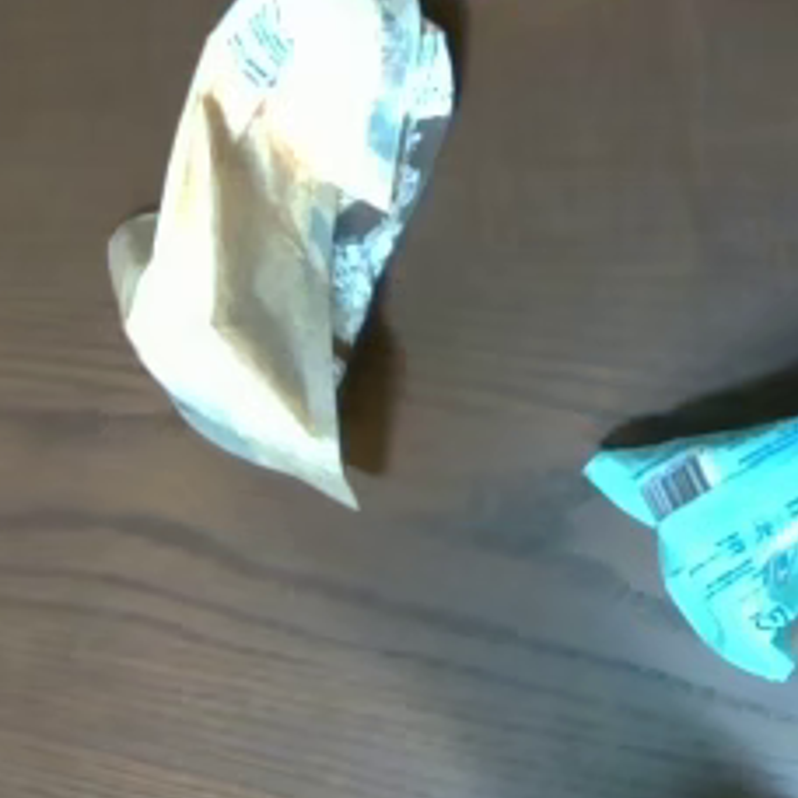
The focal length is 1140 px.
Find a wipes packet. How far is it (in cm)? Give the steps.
Pixel: (313, 127)
Opposite edges: (178, 141), (416, 199)
Apparent size = √((416 − 178)² + (199 − 141)²) = 245 px
Real size ≈ 8.7 cm
Distance from the camera = focal length × real size / apparent size = 1140 × 8.7 / 245 = 40.5 cm
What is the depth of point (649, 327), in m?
0.37
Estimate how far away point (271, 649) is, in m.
0.43
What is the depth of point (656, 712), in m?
0.36
